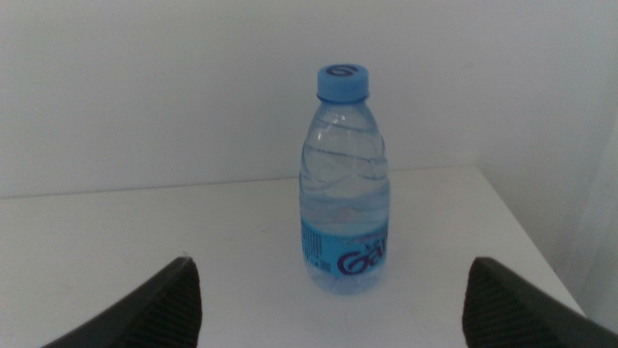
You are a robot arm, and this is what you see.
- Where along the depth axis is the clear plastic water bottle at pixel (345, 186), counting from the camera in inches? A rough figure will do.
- 11 inches.
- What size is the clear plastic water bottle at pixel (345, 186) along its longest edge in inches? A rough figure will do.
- 6 inches.
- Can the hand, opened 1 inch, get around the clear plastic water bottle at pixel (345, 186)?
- Nope.
